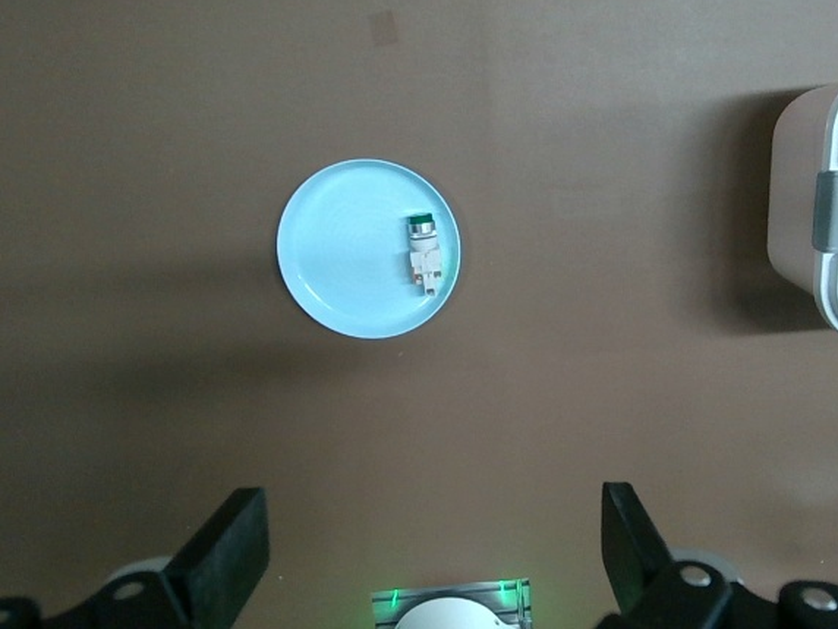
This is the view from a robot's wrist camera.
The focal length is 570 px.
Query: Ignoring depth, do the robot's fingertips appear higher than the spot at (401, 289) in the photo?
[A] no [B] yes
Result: A
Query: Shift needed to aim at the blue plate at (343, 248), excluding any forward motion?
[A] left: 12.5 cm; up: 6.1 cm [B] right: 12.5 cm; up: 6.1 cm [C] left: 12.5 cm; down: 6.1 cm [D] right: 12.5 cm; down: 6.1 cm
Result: A
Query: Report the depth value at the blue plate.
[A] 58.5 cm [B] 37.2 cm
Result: A
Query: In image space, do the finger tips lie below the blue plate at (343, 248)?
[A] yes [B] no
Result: A
